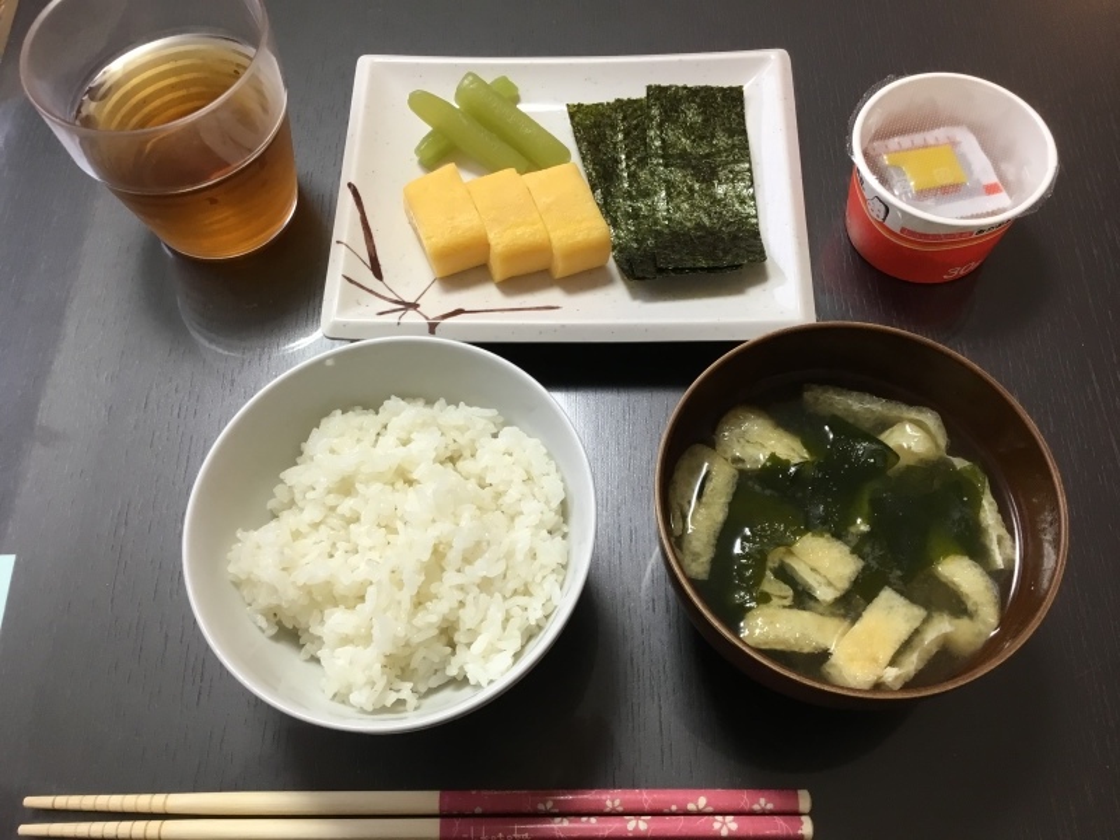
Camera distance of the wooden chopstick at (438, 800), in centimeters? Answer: 32.5 centimeters
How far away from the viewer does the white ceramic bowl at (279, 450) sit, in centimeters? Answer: 35.4 centimeters
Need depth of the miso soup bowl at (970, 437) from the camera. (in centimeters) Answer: 34.3 centimeters
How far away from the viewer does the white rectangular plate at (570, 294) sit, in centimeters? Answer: 41.2 centimeters
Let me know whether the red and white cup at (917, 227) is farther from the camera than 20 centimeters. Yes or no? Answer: Yes
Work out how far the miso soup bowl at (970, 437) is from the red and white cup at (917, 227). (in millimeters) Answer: 81 millimeters
